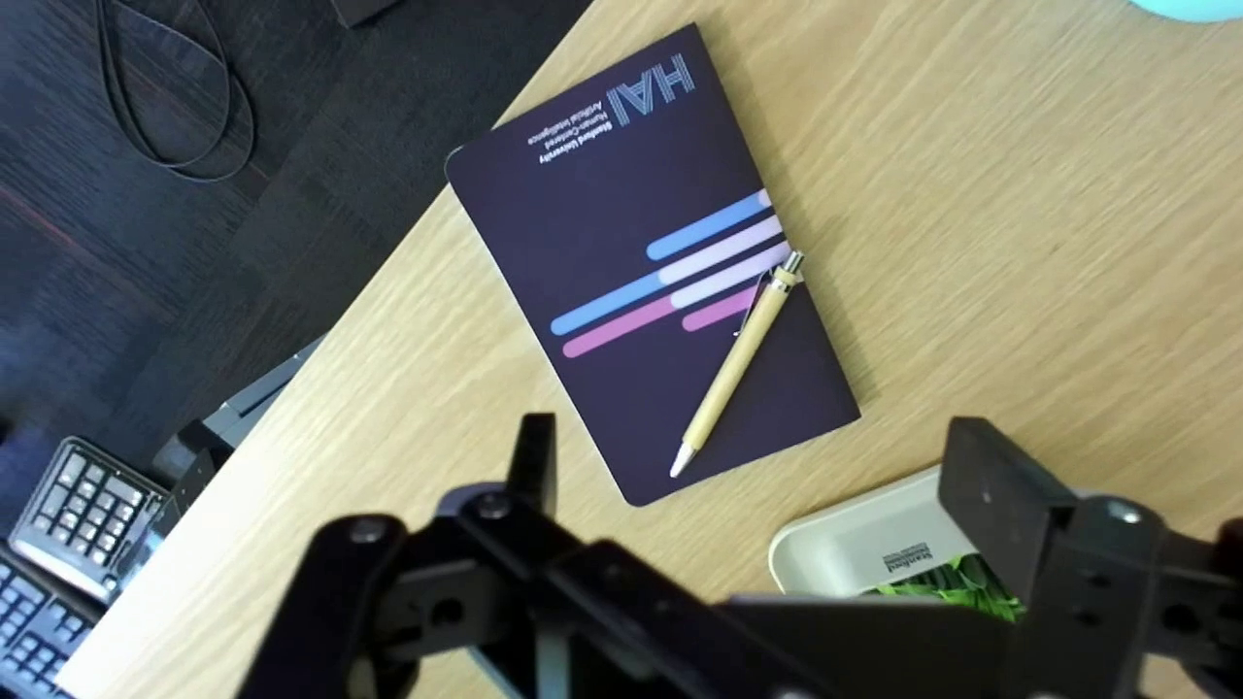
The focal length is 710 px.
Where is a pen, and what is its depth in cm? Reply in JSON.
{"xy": [788, 278], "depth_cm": 34.4}
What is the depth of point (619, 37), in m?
0.332
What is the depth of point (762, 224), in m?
0.345
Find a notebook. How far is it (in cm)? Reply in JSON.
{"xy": [610, 187], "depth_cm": 34.3}
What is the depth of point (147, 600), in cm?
46.3
